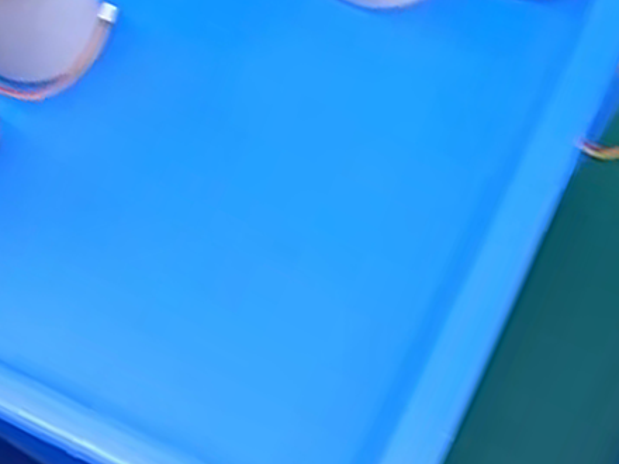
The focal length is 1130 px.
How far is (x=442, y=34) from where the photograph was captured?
49.9 cm

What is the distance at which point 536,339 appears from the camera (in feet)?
1.84

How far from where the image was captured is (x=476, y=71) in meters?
0.50

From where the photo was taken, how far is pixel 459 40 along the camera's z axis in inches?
19.72

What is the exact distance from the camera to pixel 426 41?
1.637ft
